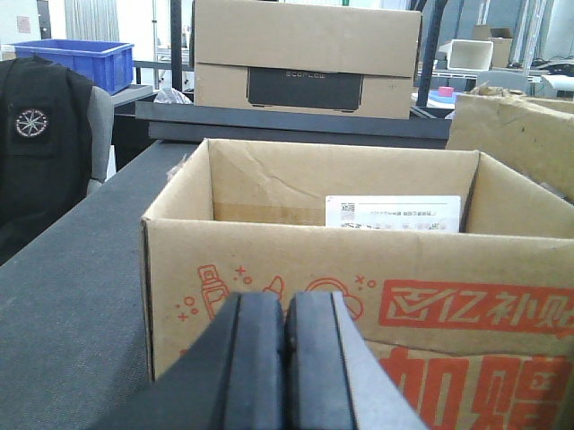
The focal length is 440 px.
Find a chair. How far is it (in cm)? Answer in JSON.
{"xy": [40, 144], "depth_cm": 98.9}
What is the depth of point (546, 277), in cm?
18.6
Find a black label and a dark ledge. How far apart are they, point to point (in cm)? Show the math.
Black label: at (305, 90), depth ≈ 94.0 cm
Dark ledge: at (296, 125), depth ≈ 93.5 cm
Offset in the image plane ≈ 7.7 cm
Depth offset = 94.0 - 93.5 = 0.5 cm
Total distance = sqrt(offset in the image plane^2 + depth offset^2) = sqrt(7.7^2 + 0.5^2) = 7.7 cm
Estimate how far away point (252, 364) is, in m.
0.08
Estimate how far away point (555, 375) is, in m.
0.20
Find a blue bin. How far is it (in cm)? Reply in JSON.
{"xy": [76, 58], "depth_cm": 131.0}
